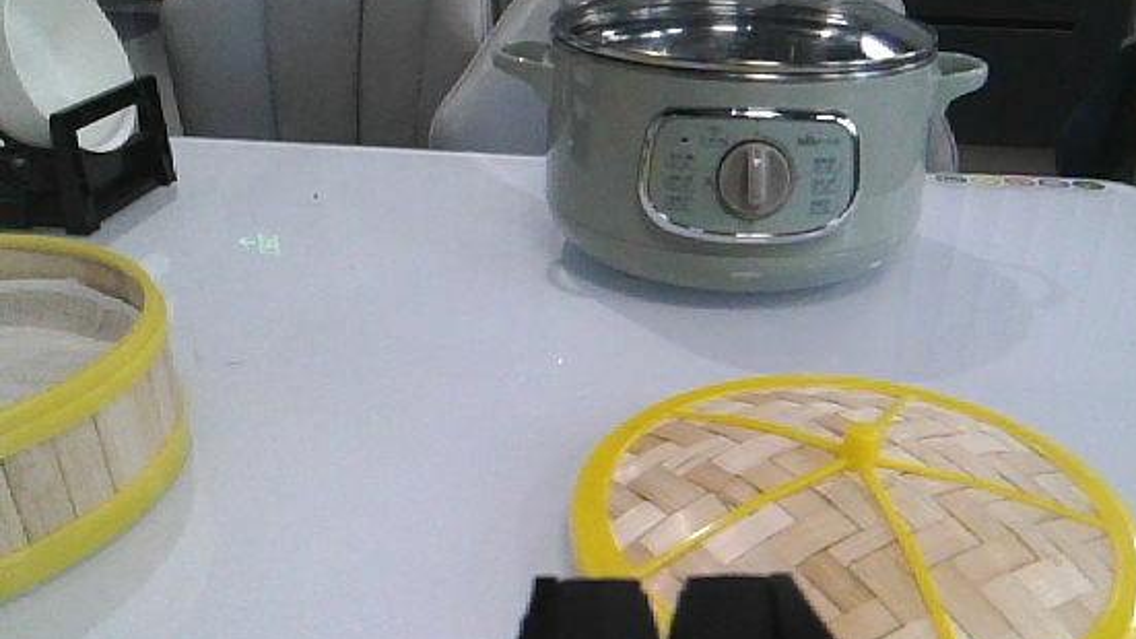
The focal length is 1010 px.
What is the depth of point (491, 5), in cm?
139.0
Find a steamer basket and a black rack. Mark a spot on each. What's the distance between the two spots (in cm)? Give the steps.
Steamer basket: pixel (93, 417), depth ≈ 37.7 cm
Black rack: pixel (67, 186), depth ≈ 65.3 cm
Difference across the image ≈ 21.6 cm
Depth difference = 65.3 - 37.7 = 27.6 cm
Straight-line distance = √(difference across the image² + depth difference²) = √(21.6² + 27.6²) = 35.0 cm
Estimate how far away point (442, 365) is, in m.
0.530
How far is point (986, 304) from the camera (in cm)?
62.6
